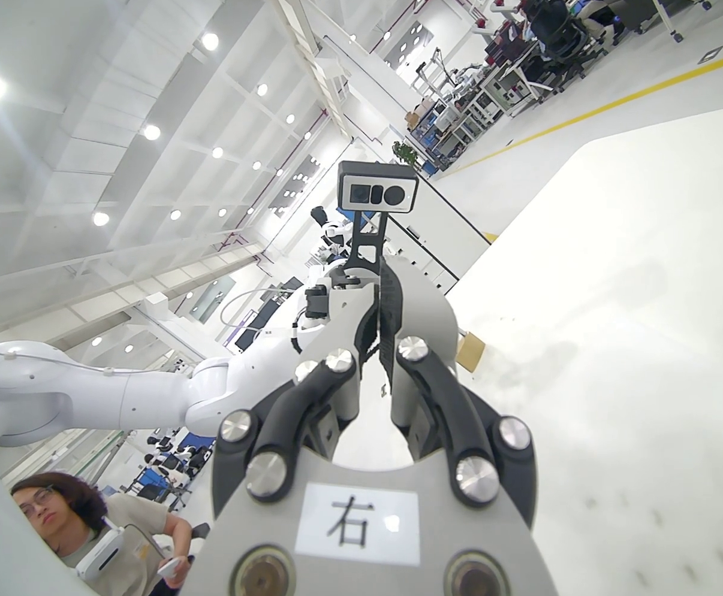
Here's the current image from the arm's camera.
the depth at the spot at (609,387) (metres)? 0.23
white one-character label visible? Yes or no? Yes.
